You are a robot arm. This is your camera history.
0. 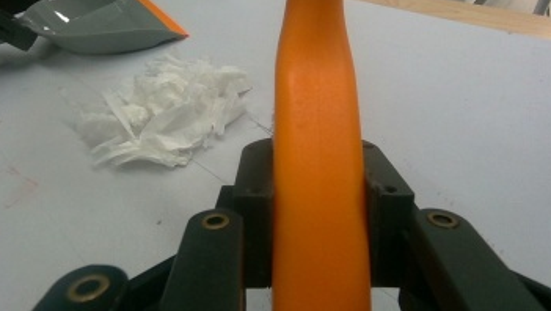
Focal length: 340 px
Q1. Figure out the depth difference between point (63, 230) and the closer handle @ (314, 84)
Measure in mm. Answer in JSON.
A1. {"value_mm": 130}

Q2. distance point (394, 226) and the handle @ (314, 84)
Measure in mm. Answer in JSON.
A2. {"value_mm": 40}

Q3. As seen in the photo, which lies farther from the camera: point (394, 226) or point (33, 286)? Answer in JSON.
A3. {"value": "point (33, 286)"}

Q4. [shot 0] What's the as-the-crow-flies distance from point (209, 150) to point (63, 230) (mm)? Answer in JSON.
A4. {"value_mm": 107}

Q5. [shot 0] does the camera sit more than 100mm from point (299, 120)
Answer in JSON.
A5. {"value": false}

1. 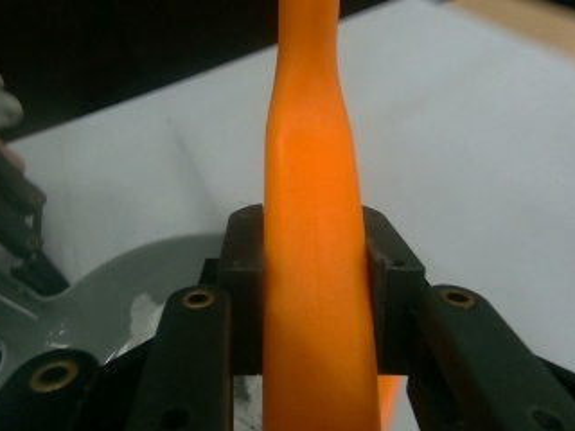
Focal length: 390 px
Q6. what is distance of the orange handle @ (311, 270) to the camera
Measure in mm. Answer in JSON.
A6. {"value_mm": 82}

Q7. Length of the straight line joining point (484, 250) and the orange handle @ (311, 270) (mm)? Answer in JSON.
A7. {"value_mm": 168}

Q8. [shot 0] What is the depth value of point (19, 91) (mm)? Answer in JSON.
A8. {"value_mm": 344}

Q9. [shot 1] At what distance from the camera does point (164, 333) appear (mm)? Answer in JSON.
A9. {"value_mm": 61}

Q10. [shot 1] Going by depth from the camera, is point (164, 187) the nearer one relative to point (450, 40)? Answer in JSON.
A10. {"value": true}

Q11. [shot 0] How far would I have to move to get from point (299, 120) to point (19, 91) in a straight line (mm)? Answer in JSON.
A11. {"value_mm": 375}

